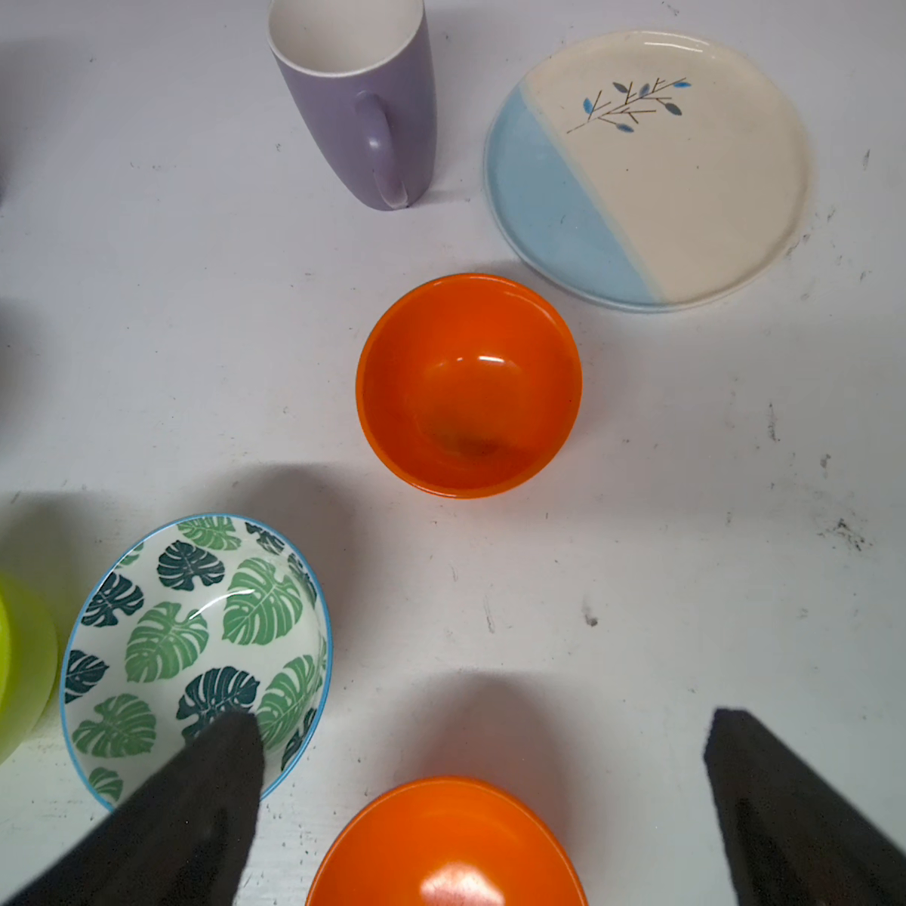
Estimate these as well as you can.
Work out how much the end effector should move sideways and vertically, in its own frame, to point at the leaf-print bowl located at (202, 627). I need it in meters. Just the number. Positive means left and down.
+0.143, +0.103

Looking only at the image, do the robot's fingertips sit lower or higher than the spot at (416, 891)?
higher

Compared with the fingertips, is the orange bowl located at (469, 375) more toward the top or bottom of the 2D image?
top

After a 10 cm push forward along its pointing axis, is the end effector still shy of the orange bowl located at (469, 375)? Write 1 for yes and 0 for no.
1

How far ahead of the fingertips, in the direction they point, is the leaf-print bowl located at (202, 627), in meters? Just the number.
0.129

